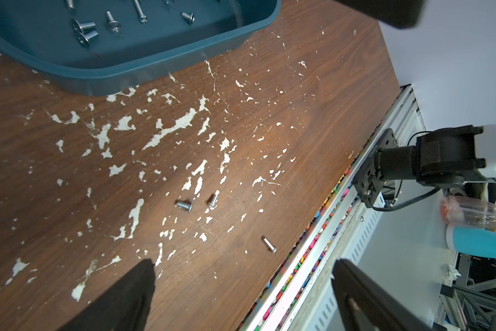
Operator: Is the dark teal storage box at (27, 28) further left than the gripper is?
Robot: Yes
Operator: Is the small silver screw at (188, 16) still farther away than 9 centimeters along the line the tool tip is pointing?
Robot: Yes
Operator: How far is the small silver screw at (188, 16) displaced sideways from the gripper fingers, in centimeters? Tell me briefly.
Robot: About 6 centimeters to the left.
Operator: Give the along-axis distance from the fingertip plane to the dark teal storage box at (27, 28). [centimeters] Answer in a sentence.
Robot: That'd be 11 centimeters.
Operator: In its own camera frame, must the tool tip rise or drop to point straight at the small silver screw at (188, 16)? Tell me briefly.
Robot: Looks like up.
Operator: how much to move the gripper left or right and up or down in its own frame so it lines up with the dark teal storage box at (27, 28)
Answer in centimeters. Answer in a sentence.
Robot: Move 17 centimeters to the left and 11 centimeters up.
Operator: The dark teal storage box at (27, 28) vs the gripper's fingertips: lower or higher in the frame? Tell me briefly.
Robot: The dark teal storage box at (27, 28) is higher in the frame.
